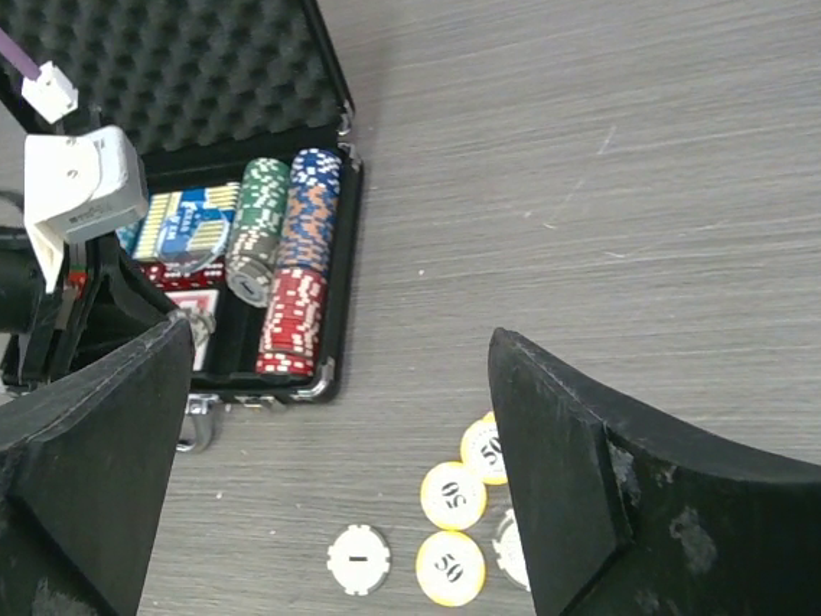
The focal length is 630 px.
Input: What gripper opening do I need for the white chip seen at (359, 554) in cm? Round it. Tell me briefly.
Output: Somewhere near 4cm.
